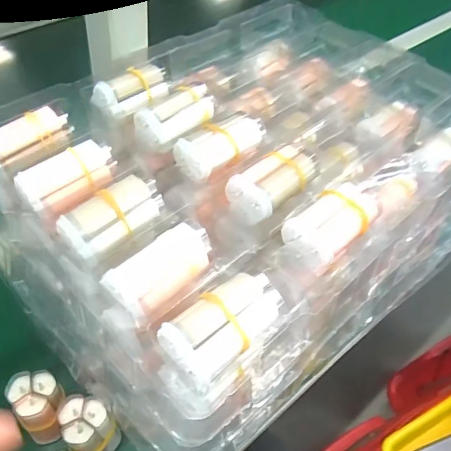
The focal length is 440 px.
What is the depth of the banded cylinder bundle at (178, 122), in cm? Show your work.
Opposite edges: (136, 138), (213, 98)
Physical size ≈ 7.0 cm
Size in pixels = √((213 - 136)² + (138 - 98)²) = 87 px
Depth = focal length · physical size / size in pixels = 440 · 7.0 / 87 = 35.4 cm
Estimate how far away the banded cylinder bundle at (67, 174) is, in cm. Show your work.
Opposite edges: (19, 196), (110, 150)
Physical size ≈ 7.1 cm
Size in pixels = √((110 - 19)² + (196 - 150)²) = 102 px
Depth = focal length · physical size / size in pixels = 440 · 7.1 / 102 = 30.6 cm
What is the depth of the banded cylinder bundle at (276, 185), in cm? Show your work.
Opposite edges: (229, 209), (312, 158)
Physical size ≈ 7.0 cm
Size in pixels = √((312 - 229)² + (209 - 158)²) = 97 px
Depth = focal length · physical size / size in pixels = 440 · 7.0 / 97 = 31.8 cm
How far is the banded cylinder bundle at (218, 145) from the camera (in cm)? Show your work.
Opposite edges: (176, 166), (261, 124)
Physical size ≈ 7.1 cm
Size in pixels = √((261 - 176)² + (166 - 124)²) = 95 px
Depth = focal length · physical size / size in pixels = 440 · 7.1 / 95 = 32.9 cm
